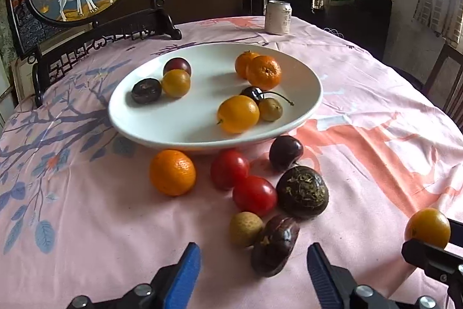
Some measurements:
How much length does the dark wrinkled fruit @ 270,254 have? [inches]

1.5 in.

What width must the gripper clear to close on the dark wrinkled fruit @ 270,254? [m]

0.020 m.

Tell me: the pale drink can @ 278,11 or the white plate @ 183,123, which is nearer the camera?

The white plate.

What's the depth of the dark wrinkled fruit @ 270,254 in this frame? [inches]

4.8 in.

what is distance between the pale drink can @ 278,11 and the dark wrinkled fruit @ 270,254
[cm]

55.1 cm.

